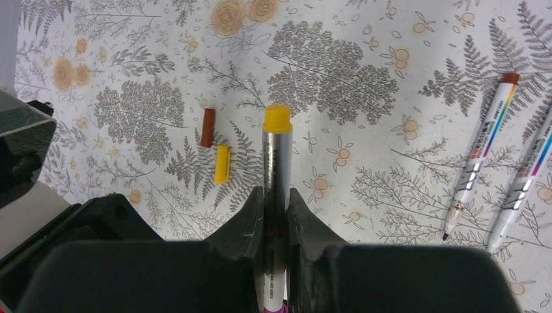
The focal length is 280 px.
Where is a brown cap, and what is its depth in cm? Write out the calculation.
Position in the image: (207, 132)
Edges: (206, 146), (209, 109)
Size in pixels = sqrt((209 - 206)^2 + (146 - 109)^2) = 37 px
Real size: about 4.0 cm
Depth = focal length * real size / size in pixels = 280 * 4.0 / 37 = 30.3 cm
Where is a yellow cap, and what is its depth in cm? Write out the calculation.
Position in the image: (276, 124)
Edges: (277, 105), (277, 133)
Size in pixels = 133 - 105 = 28 px
Real size: about 1.0 cm
Depth = focal length * real size / size in pixels = 280 * 1.0 / 28 = 10.0 cm
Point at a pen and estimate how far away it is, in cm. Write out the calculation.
Position in the image: (489, 127)
Edges: (444, 239), (512, 73)
Size in pixels = sqrt((512 - 444)^2 + (239 - 73)^2) = 179 px
Real size: about 13.4 cm
Depth = focal length * real size / size in pixels = 280 * 13.4 / 179 = 21.0 cm
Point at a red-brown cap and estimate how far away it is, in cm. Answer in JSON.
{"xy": [512, 77], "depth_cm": 20.2}
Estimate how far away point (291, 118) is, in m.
0.28
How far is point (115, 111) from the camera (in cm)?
36.5
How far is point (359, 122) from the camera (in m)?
0.25
